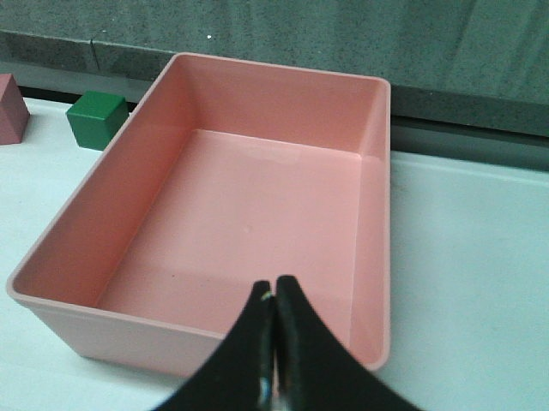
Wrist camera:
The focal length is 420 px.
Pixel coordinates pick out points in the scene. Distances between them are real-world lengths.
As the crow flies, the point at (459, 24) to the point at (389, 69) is 7.0 inches.
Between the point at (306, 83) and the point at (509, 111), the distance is 8.7 inches.
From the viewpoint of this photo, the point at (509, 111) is 18.2 inches away.
